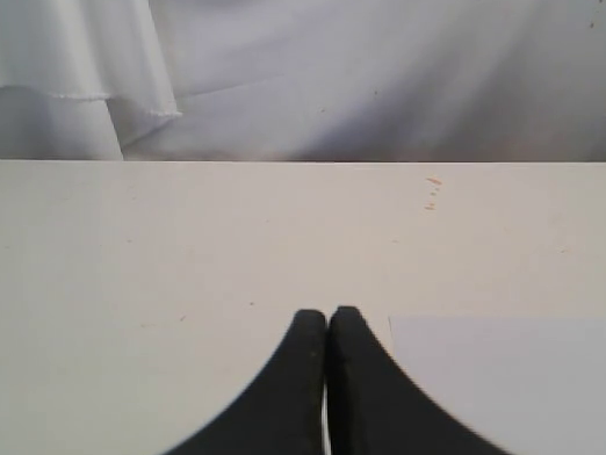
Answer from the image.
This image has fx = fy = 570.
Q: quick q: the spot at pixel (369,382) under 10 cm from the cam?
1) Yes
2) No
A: 1
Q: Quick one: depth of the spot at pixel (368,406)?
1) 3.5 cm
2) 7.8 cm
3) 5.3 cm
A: 2
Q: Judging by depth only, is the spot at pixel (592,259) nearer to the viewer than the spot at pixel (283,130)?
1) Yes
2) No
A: 1
